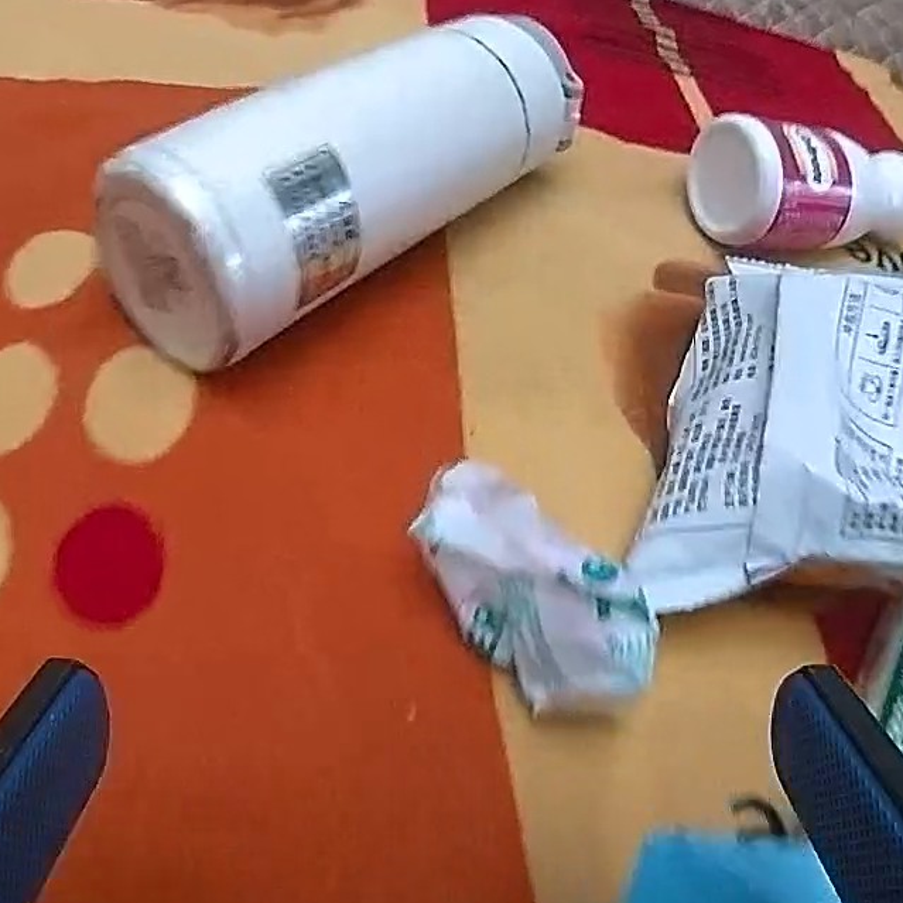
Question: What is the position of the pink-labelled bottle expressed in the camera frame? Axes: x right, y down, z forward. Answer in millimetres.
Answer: (124, -90, 280)

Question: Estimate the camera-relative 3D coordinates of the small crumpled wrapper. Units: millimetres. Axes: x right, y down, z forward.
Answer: (20, 31, 176)

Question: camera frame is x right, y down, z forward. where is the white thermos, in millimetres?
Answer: (-32, -61, 212)

